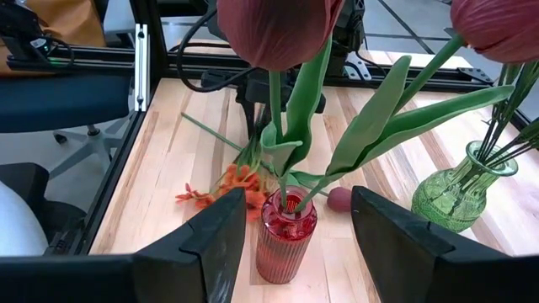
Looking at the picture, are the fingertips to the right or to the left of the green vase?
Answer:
left
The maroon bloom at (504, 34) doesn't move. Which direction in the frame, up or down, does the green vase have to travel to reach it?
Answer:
up
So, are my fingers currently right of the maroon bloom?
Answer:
No.
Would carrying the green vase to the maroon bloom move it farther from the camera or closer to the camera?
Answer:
closer
